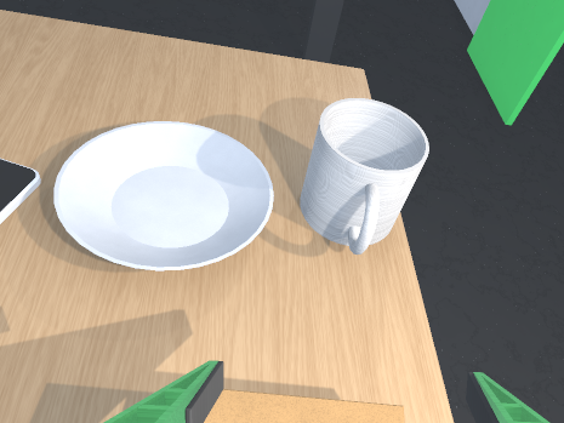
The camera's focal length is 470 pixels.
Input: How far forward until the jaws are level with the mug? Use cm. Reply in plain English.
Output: Close to 21.8 cm.
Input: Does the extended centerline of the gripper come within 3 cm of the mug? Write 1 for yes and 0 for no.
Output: 0
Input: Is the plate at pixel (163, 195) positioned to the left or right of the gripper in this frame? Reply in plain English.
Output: Left!
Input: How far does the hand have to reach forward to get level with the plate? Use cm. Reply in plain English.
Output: I'd say 24.6 cm.
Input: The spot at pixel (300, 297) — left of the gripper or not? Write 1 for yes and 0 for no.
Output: 1
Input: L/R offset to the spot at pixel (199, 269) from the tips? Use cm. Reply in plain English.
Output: 11.7 cm left, roughly.
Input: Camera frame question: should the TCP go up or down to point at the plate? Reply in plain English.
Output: Direction: up.
